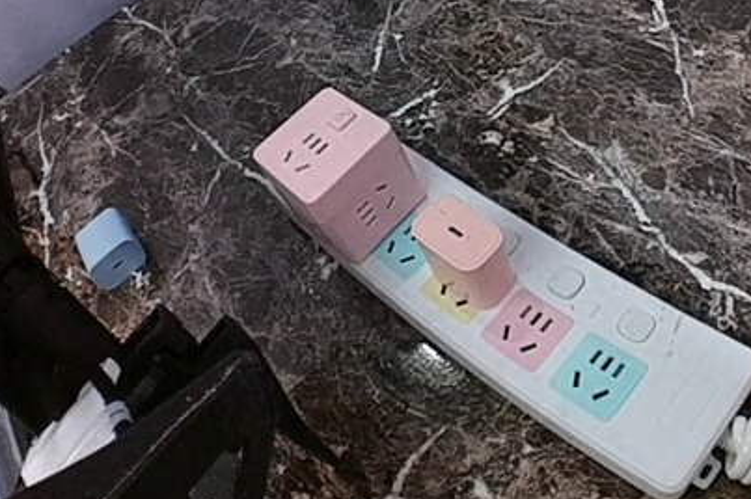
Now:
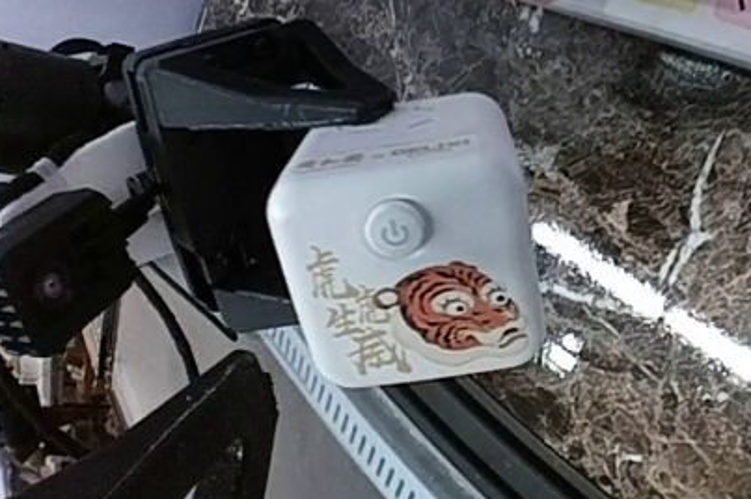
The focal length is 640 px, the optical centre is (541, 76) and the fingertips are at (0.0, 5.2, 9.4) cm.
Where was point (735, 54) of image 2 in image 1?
[484, 369]
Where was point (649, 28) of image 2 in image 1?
[423, 321]
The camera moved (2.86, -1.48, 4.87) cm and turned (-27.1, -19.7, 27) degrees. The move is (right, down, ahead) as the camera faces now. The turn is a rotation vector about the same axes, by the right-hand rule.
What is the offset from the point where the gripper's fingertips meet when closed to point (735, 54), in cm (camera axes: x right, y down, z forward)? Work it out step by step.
Same point in image 1: (484, 369)
Lens distortion: too large to triangulate
Estimated depth ≈ 24.1 cm
Right of the camera ≈ 7.5 cm
Down from the camera ≈ -0.8 cm
Offset = (right, down, depth) - fingertips = (7.5, -0.8, 24.1) - (0.0, 5.2, 9.4) = (7.5, -6.0, 14.7) cm
If I closed now, would that point be between the fingertips? no
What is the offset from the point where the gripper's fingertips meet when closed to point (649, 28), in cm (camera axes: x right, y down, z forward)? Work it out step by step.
Same point in image 1: (423, 321)
Lens distortion: large, but it has little effect on this depth
With the camera's turn undone = (423, 321) rotated by (27.1, 19.7, -27) degrees = (691, -10)
Disparity in x = 691 - 649 = 42 px
Pixels from centre = 691 - 541 = 150 px
Depth = (focal length · move right - pixels from centre · move ahead) / disparity = (640 · 2.86 - 150 · 4.87) / 42 = (1830.4 - 730.5) / 42 = 1099.9 / 42 = 26.2 cm
Right of the camera = (x - centre x) · depth / focal length = (649 - 541) · 26.2 / 640 = 4.4 cm
Down from the camera = (y - centre y) · depth / focal length = (28 - 76) · 26.2 / 640 = -2.0 cm
Offset = (right, down, depth) - fingertips = (4.4, -2.0, 26.2) - (0.0, 5.2, 9.4) = (4.4, -7.2, 16.8) cm
If I closed now, would that point be between the fingertips? no
